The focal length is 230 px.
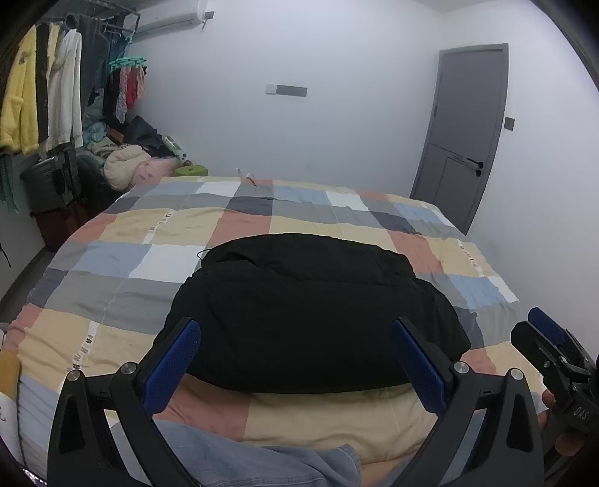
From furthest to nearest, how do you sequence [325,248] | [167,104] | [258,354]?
[167,104]
[325,248]
[258,354]

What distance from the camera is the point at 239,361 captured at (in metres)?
0.294

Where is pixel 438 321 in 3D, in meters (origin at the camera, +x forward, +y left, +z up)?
(0.356, -0.269, -0.131)

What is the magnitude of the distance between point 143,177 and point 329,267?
5.829 feet

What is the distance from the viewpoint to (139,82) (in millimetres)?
1121

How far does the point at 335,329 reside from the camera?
1.037 feet

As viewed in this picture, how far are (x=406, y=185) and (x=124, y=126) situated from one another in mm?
2782

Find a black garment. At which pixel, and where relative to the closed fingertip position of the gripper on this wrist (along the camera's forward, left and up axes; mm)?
(307, 314), offset (194, -19, -56)

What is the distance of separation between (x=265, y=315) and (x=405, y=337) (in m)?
0.250

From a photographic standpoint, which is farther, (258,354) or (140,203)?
(140,203)

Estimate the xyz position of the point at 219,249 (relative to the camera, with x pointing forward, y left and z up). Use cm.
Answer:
(48.5, 16.4, 0.5)

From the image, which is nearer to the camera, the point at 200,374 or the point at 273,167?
the point at 200,374

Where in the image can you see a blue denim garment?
(239, 460)

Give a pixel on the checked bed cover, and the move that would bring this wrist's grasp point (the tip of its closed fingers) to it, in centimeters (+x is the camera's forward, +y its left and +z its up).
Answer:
[157,232], offset (54.8, 46.1, 9.8)

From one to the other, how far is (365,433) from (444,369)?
34.3 centimetres

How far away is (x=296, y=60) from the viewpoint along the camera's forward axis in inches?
56.61

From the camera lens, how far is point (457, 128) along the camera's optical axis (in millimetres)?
1354

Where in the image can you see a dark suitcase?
[49, 184]

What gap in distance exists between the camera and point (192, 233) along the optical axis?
70.2cm

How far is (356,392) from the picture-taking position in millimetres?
355

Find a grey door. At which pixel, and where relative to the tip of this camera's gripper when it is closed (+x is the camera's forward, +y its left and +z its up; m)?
(464, 135), offset (1.153, -1.351, 0.955)

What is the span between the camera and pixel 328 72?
4.947ft
